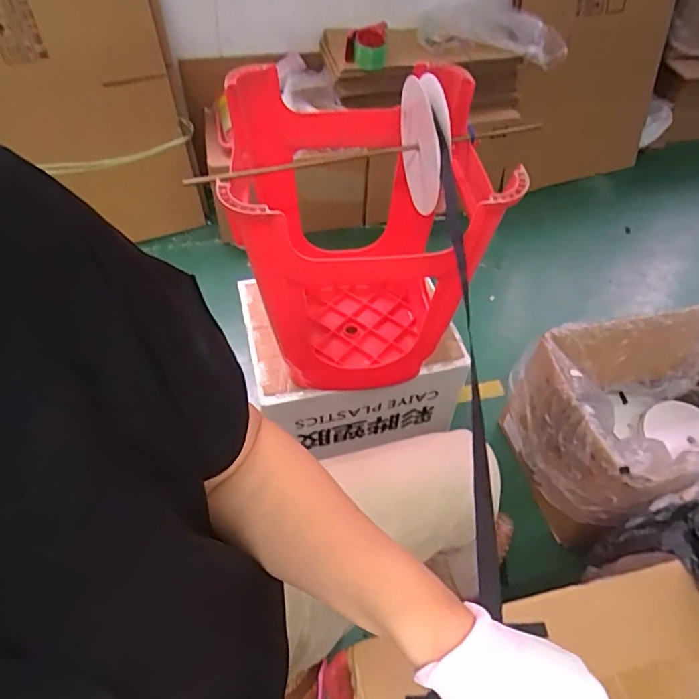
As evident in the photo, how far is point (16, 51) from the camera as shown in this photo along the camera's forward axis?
4.110 feet

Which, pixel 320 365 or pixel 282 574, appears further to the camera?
pixel 320 365

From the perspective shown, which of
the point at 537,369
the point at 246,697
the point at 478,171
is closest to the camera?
the point at 246,697

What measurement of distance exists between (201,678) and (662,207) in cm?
216.8

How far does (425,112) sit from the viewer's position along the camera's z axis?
2.376ft

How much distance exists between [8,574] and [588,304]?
160.6 centimetres

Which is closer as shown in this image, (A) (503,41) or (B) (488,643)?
(B) (488,643)

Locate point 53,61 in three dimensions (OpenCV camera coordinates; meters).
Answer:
(-0.748, -0.728, 1.292)

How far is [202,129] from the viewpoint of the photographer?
154.4 centimetres

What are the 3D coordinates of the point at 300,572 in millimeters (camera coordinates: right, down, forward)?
(-33, 150, 343)

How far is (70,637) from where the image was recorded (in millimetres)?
191

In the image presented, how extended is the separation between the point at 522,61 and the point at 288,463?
1.50 meters

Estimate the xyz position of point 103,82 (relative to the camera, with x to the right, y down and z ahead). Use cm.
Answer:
(-64.7, -70.2, 134.6)

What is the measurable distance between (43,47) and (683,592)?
1675 millimetres

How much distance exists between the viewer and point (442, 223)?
2.598 ft

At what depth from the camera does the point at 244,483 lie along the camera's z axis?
345 mm

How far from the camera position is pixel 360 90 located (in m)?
1.39

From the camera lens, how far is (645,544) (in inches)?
25.65

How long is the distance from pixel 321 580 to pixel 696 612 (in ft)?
1.60

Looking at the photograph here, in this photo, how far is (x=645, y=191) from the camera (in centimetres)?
193.3

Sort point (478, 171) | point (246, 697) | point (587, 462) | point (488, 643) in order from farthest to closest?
point (587, 462) → point (478, 171) → point (246, 697) → point (488, 643)

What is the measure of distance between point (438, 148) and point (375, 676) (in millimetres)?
658

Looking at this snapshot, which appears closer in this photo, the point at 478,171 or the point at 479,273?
the point at 478,171
